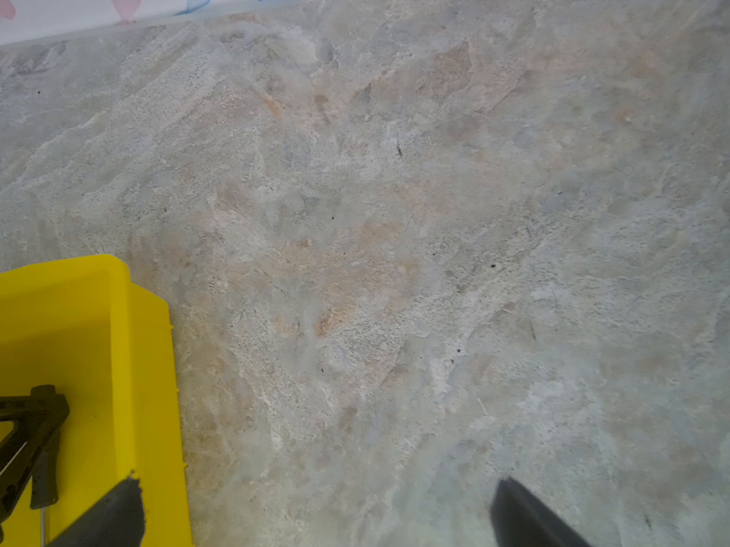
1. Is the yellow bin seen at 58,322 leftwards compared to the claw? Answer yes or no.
Yes
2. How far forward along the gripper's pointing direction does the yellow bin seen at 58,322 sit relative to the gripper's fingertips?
17.0 centimetres
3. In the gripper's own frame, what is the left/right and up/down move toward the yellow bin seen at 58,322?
18.7 centimetres left, 5.5 centimetres down
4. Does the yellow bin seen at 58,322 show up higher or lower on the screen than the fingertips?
Higher
